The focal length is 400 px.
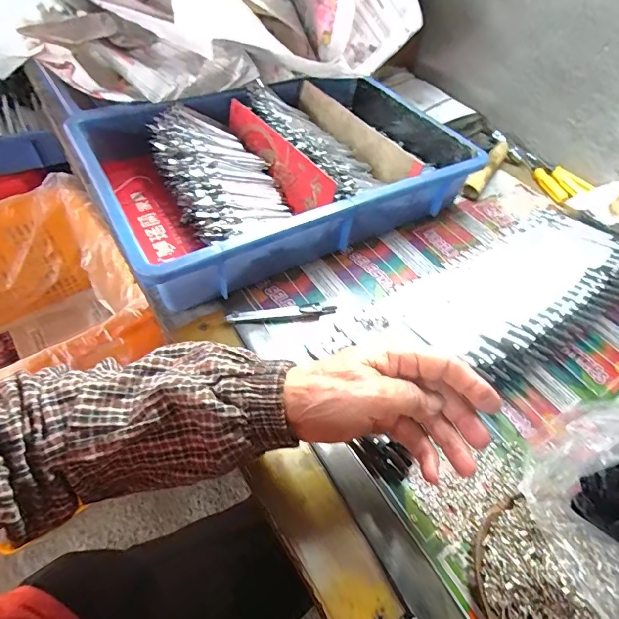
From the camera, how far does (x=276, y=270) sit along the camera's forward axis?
43.0 centimetres

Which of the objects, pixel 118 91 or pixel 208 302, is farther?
pixel 118 91

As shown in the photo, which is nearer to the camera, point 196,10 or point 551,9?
point 196,10

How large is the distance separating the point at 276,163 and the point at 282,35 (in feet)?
0.779

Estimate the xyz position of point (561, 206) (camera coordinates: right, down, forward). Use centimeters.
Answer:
(35.3, -14.4, 55.4)

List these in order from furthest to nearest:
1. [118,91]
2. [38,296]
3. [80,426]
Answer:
[38,296] > [118,91] > [80,426]

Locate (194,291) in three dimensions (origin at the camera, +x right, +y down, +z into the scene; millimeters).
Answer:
(-108, -17, 371)

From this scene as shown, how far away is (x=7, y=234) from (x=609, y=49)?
936mm

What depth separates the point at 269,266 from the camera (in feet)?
1.379

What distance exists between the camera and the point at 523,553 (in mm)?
265

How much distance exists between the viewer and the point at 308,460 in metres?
0.318

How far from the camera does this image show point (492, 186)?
0.583m

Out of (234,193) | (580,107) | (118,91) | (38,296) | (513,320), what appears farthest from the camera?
(38,296)

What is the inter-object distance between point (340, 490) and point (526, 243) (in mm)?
374

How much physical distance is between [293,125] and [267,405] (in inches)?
14.69

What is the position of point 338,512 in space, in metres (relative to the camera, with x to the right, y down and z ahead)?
(0.022, 0.153, 0.298)

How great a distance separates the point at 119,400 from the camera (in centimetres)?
26.5

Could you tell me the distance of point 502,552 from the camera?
27.1 centimetres

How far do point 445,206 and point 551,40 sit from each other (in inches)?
11.29

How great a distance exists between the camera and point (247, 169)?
477mm

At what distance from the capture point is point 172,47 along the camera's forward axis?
0.513 m

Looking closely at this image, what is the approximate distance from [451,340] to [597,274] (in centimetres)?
19.5

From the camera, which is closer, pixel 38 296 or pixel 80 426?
pixel 80 426
